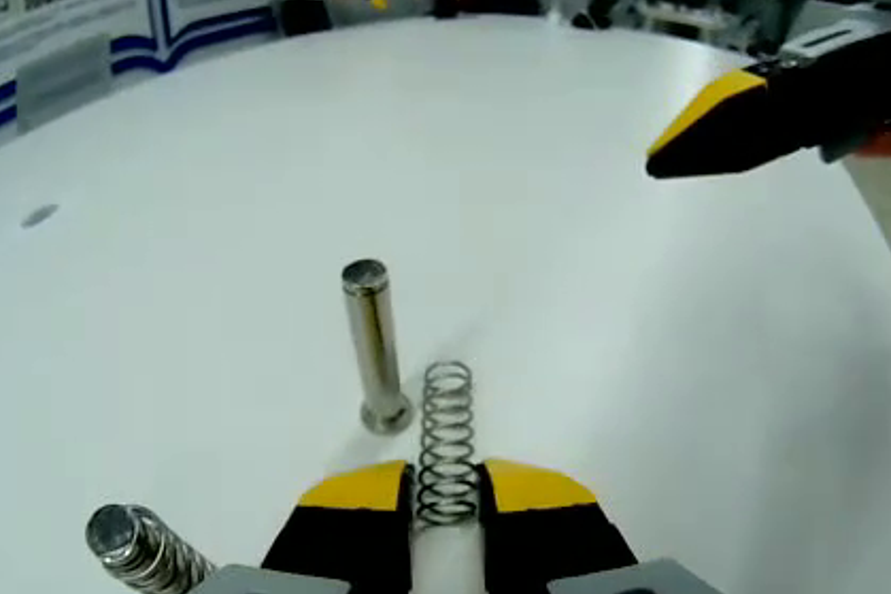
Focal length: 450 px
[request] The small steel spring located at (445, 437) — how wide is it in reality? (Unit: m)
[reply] Approximately 0.016 m.
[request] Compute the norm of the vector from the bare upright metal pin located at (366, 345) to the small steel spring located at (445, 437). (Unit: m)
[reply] About 0.041 m apart.
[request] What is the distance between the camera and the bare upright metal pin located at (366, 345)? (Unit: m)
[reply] 0.115 m or so.
